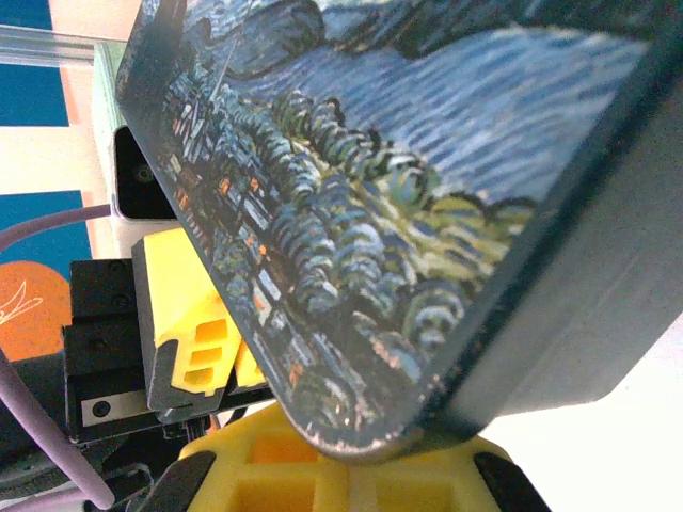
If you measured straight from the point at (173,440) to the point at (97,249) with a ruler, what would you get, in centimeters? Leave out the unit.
55.9

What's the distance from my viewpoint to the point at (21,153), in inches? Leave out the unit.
26.0

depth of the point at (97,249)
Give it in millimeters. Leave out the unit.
707

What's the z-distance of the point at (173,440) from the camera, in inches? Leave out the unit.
10.1

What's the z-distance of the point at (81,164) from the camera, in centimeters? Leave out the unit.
70.1

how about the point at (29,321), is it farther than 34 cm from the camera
Yes.

